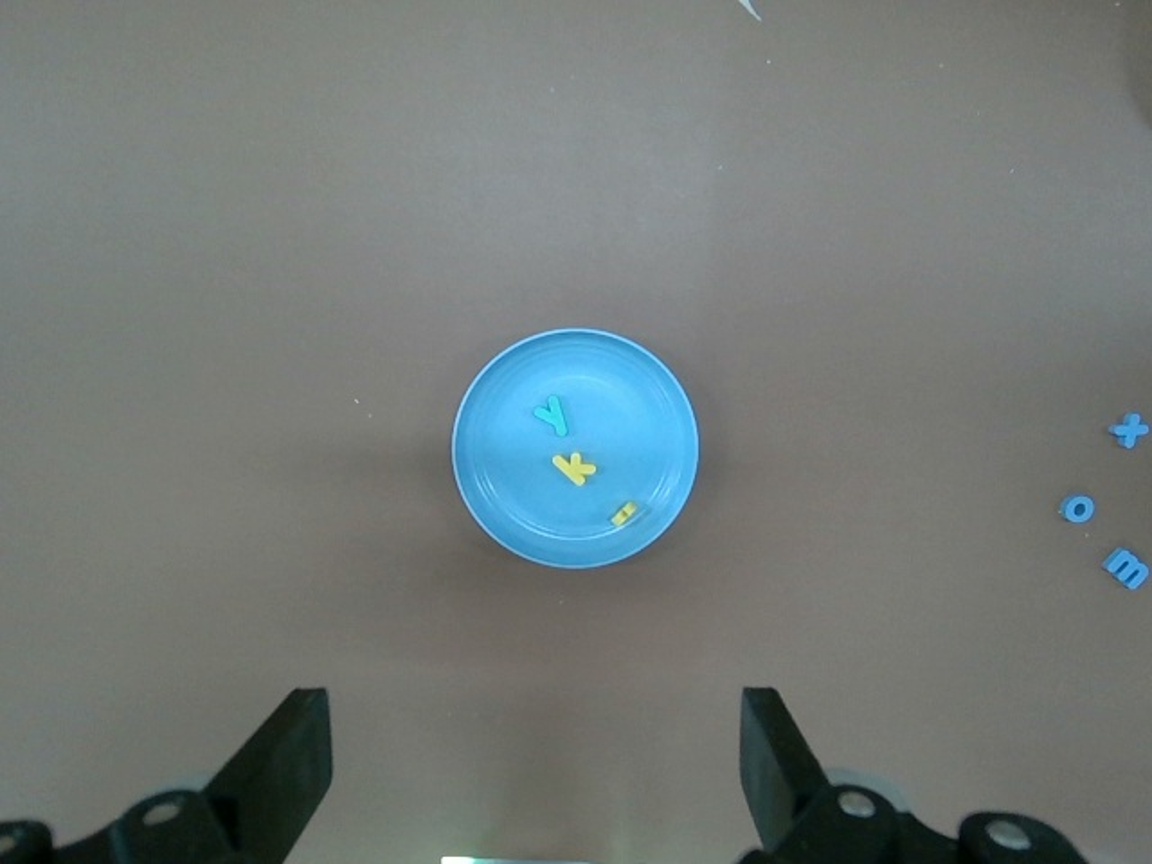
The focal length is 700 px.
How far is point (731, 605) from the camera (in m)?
0.62
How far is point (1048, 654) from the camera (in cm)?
64.0
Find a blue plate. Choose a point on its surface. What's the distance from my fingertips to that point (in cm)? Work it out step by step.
Where the fingertips would meet: pixel (537, 703), depth ~ 16.4 cm
Blue plate: pixel (573, 436), depth ~ 57.8 cm
Ahead = object depth - fingertip depth = 57.8 - 16.4 = 41.4 cm
Right of the fingertips ~ 0.4 cm
Down from the fingertips ~ -6.5 cm
Distance = sqrt(ahead**2 + right**2 + down**2) = sqrt(41.4**2 + 0.4**2 + (-6.5)**2) = 41.9 cm
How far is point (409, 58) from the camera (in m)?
0.52
